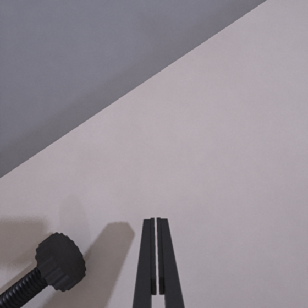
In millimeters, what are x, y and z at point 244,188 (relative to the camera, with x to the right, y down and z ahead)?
(74, 28, 163)

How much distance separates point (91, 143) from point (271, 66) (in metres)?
0.195

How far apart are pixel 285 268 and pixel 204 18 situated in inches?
28.77

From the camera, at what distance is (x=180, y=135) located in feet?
0.610

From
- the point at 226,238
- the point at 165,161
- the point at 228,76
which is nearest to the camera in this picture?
the point at 226,238

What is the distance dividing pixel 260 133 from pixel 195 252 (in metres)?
0.115

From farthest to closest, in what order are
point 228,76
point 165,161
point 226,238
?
1. point 228,76
2. point 165,161
3. point 226,238

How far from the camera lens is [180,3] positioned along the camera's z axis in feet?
1.807

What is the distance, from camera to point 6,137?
54.5 centimetres

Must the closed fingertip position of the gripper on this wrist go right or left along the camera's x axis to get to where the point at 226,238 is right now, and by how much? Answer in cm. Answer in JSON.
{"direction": "right", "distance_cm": 5.4}

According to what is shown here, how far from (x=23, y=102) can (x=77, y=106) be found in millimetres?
146

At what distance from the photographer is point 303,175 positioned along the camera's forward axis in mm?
161

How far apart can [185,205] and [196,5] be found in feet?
2.124

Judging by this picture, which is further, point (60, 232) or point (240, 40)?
point (240, 40)

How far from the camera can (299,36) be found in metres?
0.209

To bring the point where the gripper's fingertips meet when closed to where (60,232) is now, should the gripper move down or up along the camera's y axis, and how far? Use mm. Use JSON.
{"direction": "down", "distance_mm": 22}

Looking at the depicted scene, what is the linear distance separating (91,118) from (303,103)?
0.660 ft

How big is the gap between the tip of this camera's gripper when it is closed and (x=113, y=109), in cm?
12.9

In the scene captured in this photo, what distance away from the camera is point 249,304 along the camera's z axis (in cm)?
13.7

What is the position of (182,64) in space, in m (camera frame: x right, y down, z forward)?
(0.030, -0.095, 0.214)

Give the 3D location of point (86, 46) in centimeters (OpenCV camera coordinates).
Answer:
(-16.3, -25.9, 48.5)

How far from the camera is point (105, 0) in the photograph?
432 millimetres

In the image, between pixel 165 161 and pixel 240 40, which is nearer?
pixel 165 161

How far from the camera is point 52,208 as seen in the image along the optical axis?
0.177 meters

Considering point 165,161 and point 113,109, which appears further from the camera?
point 113,109

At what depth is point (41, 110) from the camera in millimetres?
547

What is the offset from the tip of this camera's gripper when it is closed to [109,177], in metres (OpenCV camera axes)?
(-0.041, -0.022, 0.058)
